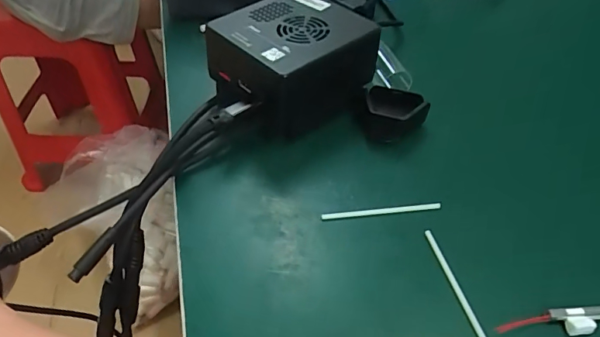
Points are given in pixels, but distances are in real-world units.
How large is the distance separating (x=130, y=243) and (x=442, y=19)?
353 millimetres

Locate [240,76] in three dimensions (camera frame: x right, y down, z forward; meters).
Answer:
(-0.035, -0.053, 0.252)

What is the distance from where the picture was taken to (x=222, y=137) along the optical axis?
24.5cm

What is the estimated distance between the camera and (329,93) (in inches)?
10.00

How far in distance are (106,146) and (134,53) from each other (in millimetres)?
367

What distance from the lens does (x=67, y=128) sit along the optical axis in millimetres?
1352

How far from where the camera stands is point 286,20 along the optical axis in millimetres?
262

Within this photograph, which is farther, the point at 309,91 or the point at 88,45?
the point at 88,45

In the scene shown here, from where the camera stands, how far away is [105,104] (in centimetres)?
98.0

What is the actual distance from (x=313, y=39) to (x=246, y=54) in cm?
3.8

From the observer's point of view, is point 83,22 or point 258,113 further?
point 83,22

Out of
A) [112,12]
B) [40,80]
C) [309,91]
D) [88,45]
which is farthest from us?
[40,80]

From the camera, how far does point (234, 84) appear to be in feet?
0.85

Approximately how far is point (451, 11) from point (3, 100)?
3.215 ft

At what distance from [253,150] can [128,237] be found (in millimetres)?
86

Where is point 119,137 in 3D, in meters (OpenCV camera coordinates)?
(-0.396, -0.069, 0.926)

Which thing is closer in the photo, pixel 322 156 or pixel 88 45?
pixel 322 156

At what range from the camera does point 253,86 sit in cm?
24.8

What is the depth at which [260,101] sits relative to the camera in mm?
243

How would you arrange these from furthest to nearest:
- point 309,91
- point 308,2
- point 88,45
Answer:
1. point 88,45
2. point 308,2
3. point 309,91

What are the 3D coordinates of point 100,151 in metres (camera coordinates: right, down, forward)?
(-0.456, -0.040, 0.959)

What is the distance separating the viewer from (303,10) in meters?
0.28

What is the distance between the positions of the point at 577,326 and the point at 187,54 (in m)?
0.29
